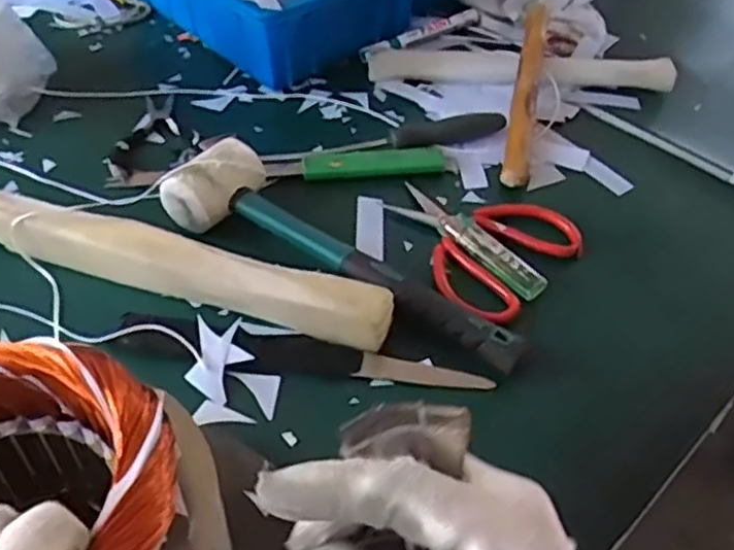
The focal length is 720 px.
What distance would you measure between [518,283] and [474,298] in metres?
0.033

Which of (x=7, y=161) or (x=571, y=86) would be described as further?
(x=571, y=86)

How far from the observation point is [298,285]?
0.460 meters

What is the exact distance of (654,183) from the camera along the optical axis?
59.9cm

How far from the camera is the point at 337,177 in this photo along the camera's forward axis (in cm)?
58.5

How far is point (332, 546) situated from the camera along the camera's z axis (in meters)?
0.234

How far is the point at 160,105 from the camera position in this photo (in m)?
0.646

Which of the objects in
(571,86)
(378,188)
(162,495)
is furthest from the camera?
(571,86)

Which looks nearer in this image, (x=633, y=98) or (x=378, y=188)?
(x=378, y=188)

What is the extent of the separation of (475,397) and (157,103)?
15.37 inches

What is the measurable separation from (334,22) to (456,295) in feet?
1.010

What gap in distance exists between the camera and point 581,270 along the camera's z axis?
1.738ft

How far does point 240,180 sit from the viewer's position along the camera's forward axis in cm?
53.2

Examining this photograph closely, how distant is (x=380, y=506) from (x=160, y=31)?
25.44 inches

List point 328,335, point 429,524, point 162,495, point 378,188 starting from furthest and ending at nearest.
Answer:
point 378,188 > point 328,335 > point 162,495 > point 429,524

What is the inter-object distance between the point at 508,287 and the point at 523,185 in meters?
0.106

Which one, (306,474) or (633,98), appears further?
(633,98)

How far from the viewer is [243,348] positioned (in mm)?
459

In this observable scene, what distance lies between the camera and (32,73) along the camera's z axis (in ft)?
2.095

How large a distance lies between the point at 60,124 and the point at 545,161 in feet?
1.362

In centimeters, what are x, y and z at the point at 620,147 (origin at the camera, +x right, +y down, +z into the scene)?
(22.0, -11.1, 61.5)

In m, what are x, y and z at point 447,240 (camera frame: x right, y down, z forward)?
(0.060, -0.026, 0.532)

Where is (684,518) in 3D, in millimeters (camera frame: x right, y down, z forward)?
(592, 456, 1310)
